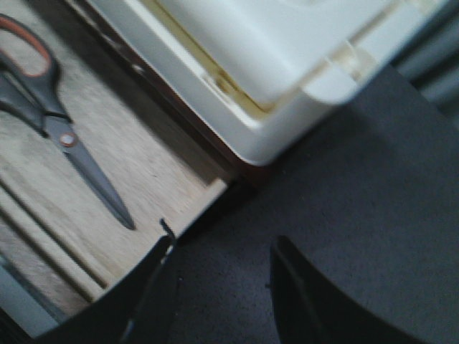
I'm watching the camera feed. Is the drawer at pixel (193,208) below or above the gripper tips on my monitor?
Above

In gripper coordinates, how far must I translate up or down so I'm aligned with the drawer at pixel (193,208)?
Down by 1.4 inches

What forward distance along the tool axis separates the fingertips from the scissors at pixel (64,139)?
5.8 inches

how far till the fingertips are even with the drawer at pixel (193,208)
4.1 inches

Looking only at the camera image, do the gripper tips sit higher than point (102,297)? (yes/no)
Yes

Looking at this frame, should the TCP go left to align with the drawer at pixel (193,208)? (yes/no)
Yes

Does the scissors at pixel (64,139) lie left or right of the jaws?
Left

